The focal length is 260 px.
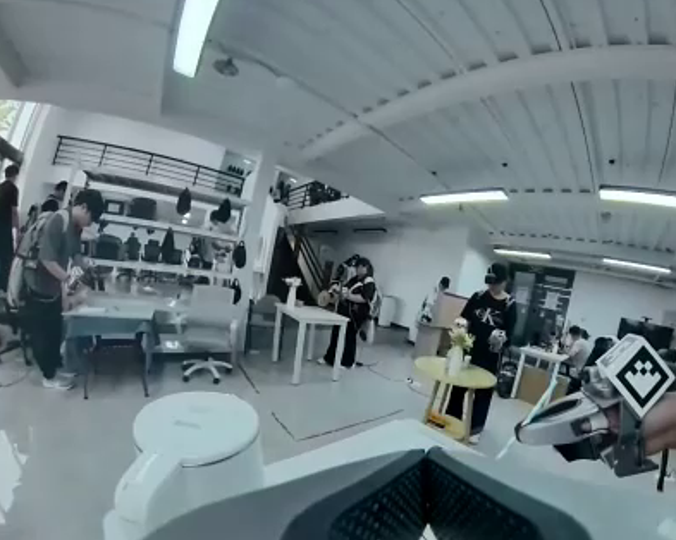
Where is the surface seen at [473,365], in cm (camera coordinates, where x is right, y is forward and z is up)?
(100.1, 167.2, -71.1)

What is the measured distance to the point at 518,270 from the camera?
417.5 centimetres

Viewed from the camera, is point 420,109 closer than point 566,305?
Yes

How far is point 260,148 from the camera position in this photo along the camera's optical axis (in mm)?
3554

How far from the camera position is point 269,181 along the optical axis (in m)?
3.650

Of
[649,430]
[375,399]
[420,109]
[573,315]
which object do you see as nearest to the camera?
[649,430]

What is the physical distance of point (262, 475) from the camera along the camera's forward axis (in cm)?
24.5

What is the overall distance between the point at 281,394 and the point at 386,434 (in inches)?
79.10

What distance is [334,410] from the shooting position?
2.177 m

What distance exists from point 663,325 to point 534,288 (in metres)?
2.782

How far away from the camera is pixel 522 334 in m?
3.921

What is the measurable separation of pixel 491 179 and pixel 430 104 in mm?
1621

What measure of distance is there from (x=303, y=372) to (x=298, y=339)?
60.9 cm

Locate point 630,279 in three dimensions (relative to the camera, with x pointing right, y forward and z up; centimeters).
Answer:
(523.2, 286.9, 12.8)

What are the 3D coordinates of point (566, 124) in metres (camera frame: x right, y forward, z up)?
(1.744, 1.541, 1.344)

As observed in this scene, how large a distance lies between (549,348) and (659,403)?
380.7cm

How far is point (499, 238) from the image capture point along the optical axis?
14.536 feet

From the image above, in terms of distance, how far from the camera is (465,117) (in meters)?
2.082

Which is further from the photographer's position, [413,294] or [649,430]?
[413,294]

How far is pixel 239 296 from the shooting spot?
9.964 ft

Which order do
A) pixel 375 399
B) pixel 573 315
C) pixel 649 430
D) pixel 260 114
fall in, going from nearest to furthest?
pixel 649 430
pixel 375 399
pixel 260 114
pixel 573 315

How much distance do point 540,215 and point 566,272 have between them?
1431 mm

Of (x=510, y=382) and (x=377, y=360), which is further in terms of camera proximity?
(x=377, y=360)
